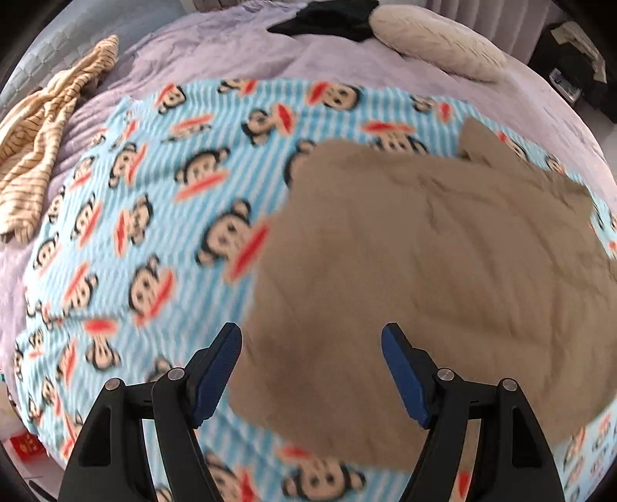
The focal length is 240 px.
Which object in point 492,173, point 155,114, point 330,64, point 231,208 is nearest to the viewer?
point 492,173

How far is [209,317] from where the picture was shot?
199 mm

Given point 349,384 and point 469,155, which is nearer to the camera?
point 349,384

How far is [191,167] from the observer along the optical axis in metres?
0.259

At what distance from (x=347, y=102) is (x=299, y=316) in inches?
11.23

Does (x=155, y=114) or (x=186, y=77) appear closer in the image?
(x=155, y=114)

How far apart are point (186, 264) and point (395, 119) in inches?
11.99

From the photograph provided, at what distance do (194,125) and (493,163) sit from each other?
0.376m

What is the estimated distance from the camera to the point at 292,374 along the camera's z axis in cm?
14.7

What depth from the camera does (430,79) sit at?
0.306m

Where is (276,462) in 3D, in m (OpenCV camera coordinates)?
(-0.030, 0.173, 0.154)

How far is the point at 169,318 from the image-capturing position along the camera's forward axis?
19.9 cm

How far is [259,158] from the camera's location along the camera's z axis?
25.3 cm

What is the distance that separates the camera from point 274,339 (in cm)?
15.2

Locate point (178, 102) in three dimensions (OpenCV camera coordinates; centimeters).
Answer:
(-22.2, -27.1, 28.4)

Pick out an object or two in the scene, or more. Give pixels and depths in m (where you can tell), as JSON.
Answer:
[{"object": "garment", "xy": [405, 270]}, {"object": "blanket", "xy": [135, 193], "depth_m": 0.254}, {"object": "bed", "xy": [231, 50]}]

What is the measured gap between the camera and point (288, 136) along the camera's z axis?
0.257 m
